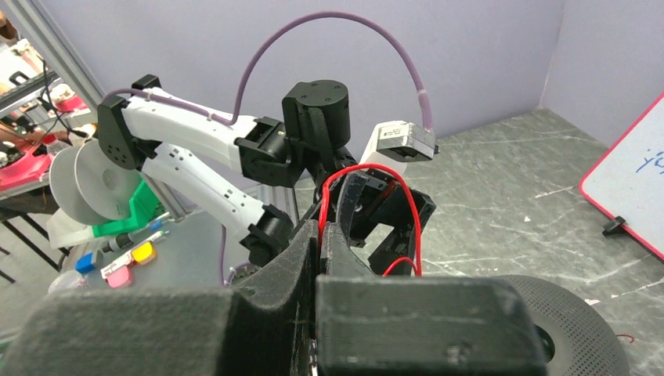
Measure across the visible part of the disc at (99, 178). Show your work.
True span ≈ 14.6 cm
Opposite edges: (76, 160), (128, 201)
Span in pixels = √((128 − 76)² + (201 − 160)²) = 66 px
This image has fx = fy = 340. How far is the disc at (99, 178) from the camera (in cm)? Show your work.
Distance from the camera = focal length × true span / span in pixels = 340 × 14.6 / 66 = 75.2 cm
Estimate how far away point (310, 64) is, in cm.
72.7
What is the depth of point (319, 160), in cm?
38.6
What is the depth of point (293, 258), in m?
0.098
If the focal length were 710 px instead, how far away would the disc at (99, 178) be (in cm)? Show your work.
Distance from the camera = focal length × true span / span in pixels = 710 × 14.6 / 66 = 157.1 cm
